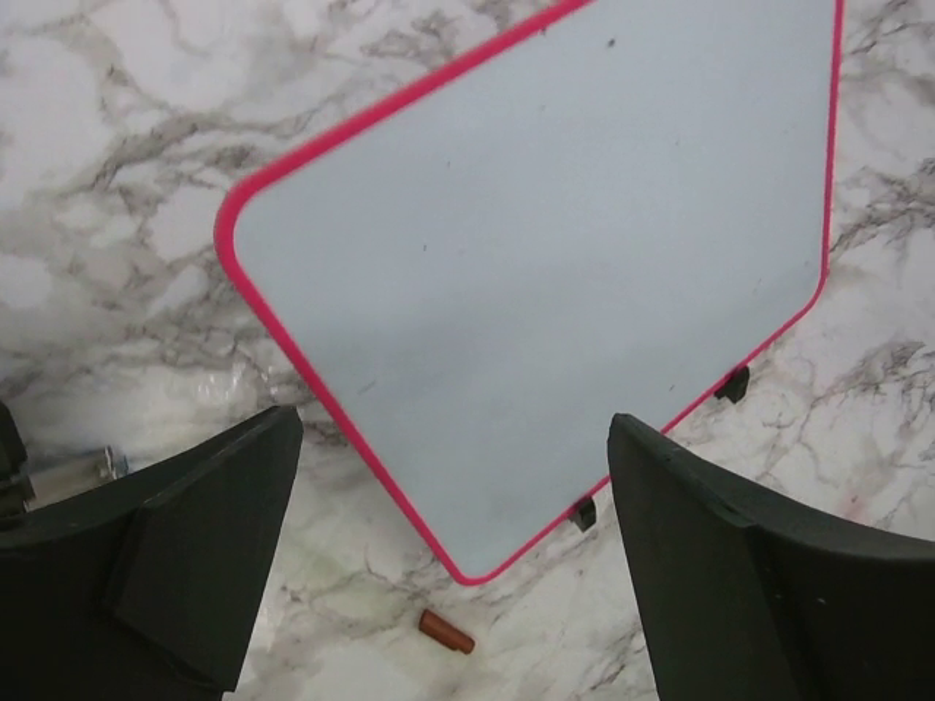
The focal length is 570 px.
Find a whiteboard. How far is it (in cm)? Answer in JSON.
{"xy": [544, 244], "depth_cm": 27.1}
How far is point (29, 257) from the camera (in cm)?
32.3
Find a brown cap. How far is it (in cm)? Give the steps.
Position in the image: (433, 624)
Opposite edges: (419, 617), (472, 649)
Size in the image = √((472 - 419)² + (649 - 617)²) = 62 px
True size ≈ 4.2 cm
Distance from the camera = focal length · true size / size in the image = 570 · 4.2 / 62 = 38.6 cm
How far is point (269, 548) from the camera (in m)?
0.131
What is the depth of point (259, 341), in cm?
35.5
